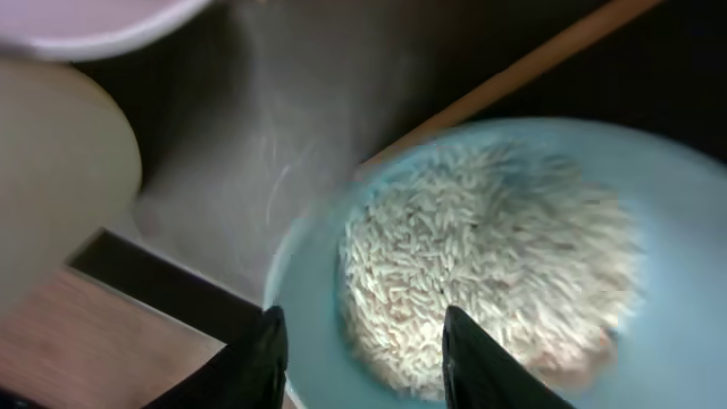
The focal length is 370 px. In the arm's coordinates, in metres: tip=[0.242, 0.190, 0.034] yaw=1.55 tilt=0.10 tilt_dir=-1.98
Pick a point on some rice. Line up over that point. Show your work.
Rice: pixel (489, 273)
Going straight down, the gripper lands at: (370, 261)
Gap right in the picture ≈ 0.040 m
Gap up in the picture ≈ 0.000 m
Picture right, in the arm's axes = (cos(yaw), sin(yaw)) = (cos(1.55), sin(1.55)) = (0.021, 1.000)
Picture up, in the arm's axes = (-sin(yaw), cos(yaw)) = (-1.000, 0.021)
Move = gap right * picture right + gap up * picture up = 0.040 * (0.021, 1.000) + 0.000 * (-1.000, 0.021) = (0.001, 0.040) m
Goal = tip + move = (0.242, 0.190) + (0.001, 0.040) = (0.243, 0.230) m
Distance to move = sqrt(0.001^2 + 0.040^2) = 0.040 m
Lined up before moving (within 0.02 m)? 0.040 >= 0.02, so no
